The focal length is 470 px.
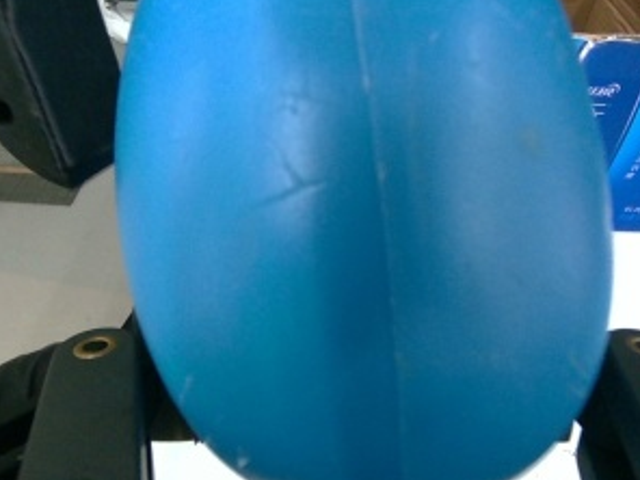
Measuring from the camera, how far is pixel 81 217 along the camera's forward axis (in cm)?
126.7

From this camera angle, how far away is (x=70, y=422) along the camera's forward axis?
0.060 meters

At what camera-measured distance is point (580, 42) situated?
0.843ft

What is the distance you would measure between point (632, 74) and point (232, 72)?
29.9 cm

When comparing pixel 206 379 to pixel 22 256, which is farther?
pixel 22 256

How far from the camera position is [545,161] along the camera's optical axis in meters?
0.053

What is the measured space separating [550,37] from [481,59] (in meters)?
0.010

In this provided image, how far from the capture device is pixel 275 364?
0.055m

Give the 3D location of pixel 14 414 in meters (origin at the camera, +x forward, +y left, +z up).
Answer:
(0.363, 0.245, -0.139)

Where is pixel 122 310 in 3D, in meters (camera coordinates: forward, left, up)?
(1.083, 0.465, -0.165)

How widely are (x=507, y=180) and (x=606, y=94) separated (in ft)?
0.939

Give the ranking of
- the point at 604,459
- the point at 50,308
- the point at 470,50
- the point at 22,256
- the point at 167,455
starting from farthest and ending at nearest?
the point at 22,256
the point at 50,308
the point at 167,455
the point at 604,459
the point at 470,50

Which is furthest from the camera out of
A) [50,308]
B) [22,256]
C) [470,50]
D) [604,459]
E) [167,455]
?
[22,256]

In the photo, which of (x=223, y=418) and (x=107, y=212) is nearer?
(x=223, y=418)

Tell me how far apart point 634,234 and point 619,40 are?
184 millimetres

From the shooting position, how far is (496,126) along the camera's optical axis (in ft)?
0.166

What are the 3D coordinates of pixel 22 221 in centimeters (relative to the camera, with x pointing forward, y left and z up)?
(126.1, 82.6, 5.1)

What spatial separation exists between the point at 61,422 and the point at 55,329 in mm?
1165

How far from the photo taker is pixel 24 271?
1.157 m

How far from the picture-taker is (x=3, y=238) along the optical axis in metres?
1.222

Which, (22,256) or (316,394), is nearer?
(316,394)

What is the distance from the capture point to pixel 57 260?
1178mm

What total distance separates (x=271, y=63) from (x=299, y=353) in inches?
1.26
